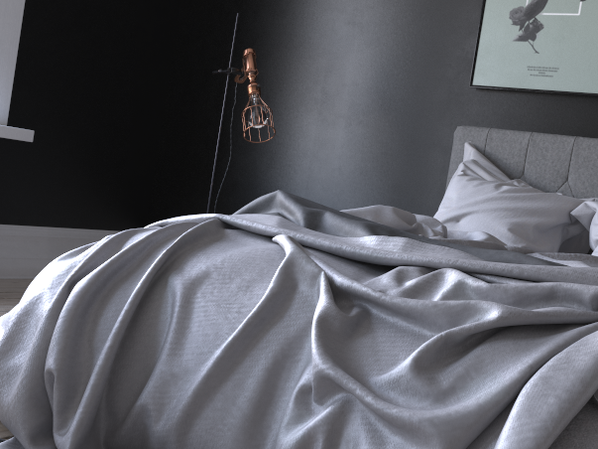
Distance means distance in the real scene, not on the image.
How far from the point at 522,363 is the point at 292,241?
749 millimetres

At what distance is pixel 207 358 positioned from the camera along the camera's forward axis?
223cm

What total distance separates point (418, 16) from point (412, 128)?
0.66 meters

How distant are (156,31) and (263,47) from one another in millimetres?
829

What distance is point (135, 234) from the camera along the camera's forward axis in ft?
9.03

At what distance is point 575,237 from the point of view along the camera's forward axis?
13.9 ft

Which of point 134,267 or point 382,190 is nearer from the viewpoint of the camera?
point 134,267

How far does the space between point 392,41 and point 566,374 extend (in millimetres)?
3698

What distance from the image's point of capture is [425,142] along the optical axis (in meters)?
5.06

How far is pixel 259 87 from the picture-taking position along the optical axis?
15.7 feet

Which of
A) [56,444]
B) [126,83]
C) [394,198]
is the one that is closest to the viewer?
[56,444]

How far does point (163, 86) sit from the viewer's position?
20.3ft

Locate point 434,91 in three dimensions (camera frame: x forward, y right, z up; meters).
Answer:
(5.04, 0.78, 0.76)

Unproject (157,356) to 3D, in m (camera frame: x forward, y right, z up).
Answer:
(2.34, -0.38, -0.35)

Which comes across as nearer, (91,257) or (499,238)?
(91,257)

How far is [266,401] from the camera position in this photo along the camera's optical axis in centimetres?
214

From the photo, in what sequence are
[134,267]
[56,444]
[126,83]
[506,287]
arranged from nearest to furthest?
[506,287]
[56,444]
[134,267]
[126,83]

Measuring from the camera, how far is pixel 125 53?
5.85 m

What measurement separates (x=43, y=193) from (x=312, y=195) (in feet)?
5.55

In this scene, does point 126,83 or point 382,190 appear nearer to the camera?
point 382,190

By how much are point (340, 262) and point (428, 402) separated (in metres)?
0.68

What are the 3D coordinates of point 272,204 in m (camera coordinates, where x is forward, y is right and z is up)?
(3.12, -0.10, 0.07)

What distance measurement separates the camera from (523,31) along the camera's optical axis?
185 inches
